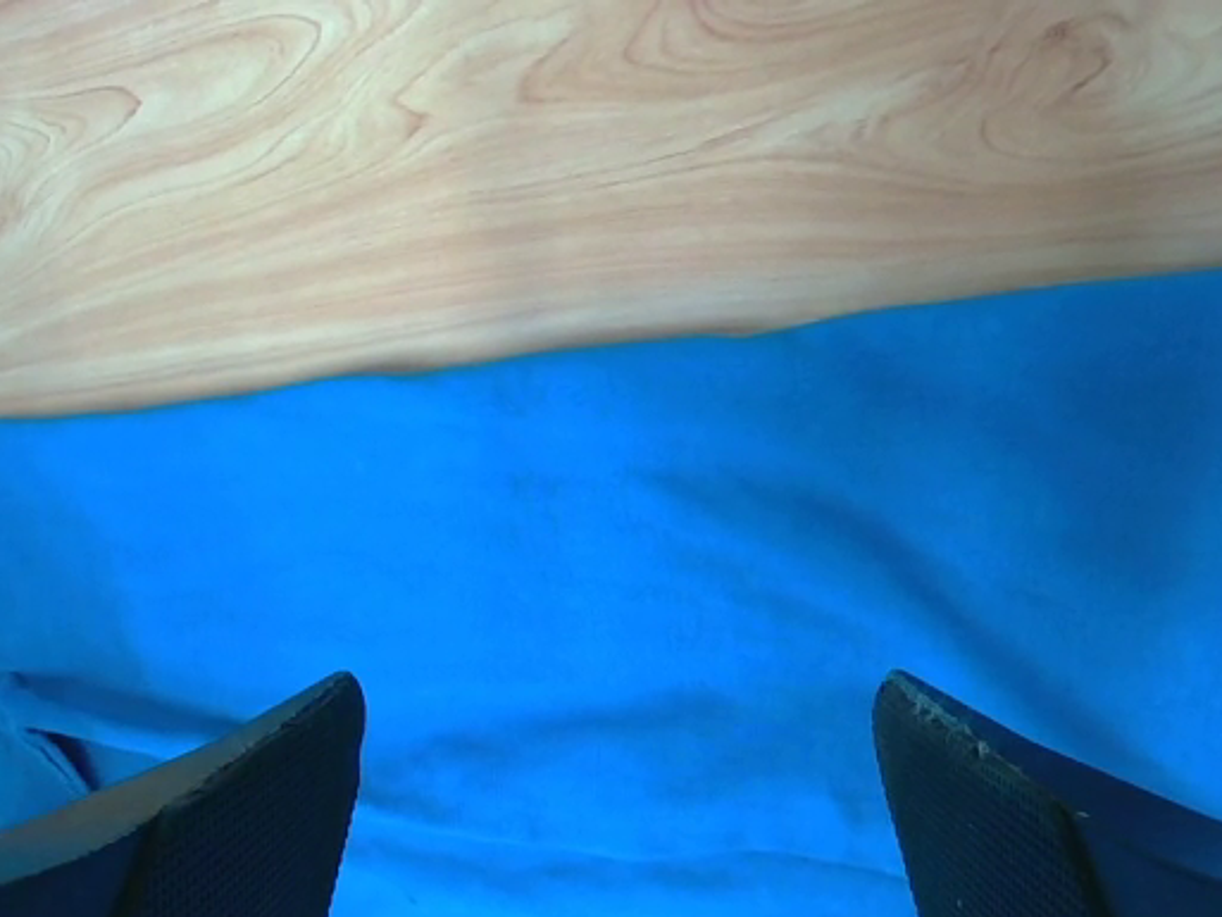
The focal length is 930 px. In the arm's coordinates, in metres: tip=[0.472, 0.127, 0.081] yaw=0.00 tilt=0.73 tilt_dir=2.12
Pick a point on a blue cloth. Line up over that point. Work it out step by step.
Blue cloth: at (620, 582)
Spot straight below the gripper: (738, 597)
Gap right in the image ≈ -0.028 m
Gap up in the image ≈ 0.000 m
Image right, in the arm's axes = (cos(yaw), sin(yaw)) = (cos(0.00), sin(0.00)) = (1.000, 0.000)
Image up, in the arm's axes = (-sin(yaw), cos(yaw)) = (0.000, 1.000)
Move = gap right × image right + gap up × image up = -0.028 × (1.000, 0.000) + 0.000 × (0.000, 1.000) = (-0.028, 0.000) m
New position = tip + move = (0.472, 0.127) + (-0.028, 0.000) = (0.444, 0.127) m
Distance to move = √((-0.028)² + 0.000²) = 0.028 m
Lined up already (within 0.02 m)? 0.028 ≥ 0.02, so no
